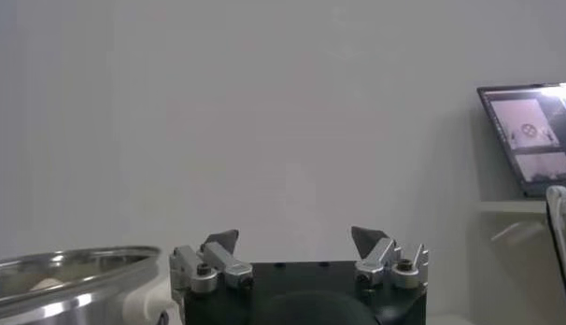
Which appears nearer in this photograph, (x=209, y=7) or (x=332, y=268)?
(x=332, y=268)

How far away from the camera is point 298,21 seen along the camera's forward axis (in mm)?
704

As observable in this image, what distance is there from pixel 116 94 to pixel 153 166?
0.174 metres

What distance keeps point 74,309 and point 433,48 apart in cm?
81.0

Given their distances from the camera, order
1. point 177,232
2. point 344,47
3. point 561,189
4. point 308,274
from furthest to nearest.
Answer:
point 344,47 > point 177,232 > point 561,189 > point 308,274

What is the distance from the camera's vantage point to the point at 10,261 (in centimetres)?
39.6

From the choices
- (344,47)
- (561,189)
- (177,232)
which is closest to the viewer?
(561,189)

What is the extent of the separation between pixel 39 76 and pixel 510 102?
3.341 ft

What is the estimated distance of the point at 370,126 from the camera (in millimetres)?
693

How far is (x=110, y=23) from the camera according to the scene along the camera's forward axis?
0.670 m

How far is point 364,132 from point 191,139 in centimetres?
38.2

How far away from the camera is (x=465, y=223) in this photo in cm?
68.0

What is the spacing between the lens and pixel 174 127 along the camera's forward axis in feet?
2.169

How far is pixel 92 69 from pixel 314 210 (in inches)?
22.04

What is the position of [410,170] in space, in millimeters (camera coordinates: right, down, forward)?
(288, 18, 688)

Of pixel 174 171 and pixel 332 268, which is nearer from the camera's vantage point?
pixel 332 268

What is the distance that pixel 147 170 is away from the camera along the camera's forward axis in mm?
646

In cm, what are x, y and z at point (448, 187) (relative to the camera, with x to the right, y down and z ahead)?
(37.7, 5.6, 68.9)

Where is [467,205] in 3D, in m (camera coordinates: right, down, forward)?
(0.420, 0.099, 0.686)

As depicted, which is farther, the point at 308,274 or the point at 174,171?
the point at 174,171

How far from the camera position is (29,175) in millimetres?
625

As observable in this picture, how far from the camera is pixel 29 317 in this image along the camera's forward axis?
0.195m

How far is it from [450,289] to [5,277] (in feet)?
2.559
